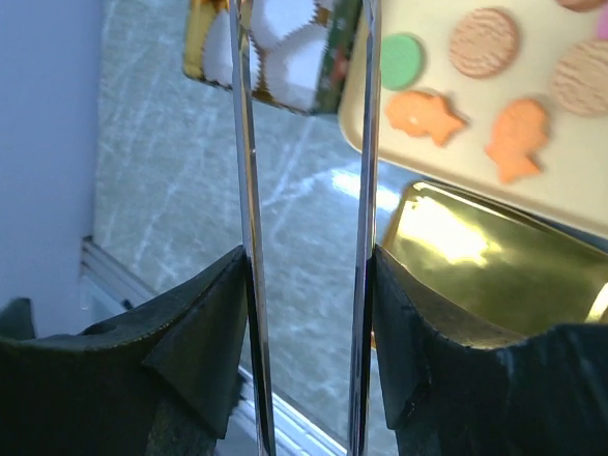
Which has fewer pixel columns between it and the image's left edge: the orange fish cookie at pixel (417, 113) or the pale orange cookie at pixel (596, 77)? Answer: the orange fish cookie
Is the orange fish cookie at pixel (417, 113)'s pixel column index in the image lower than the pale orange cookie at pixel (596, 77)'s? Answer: yes
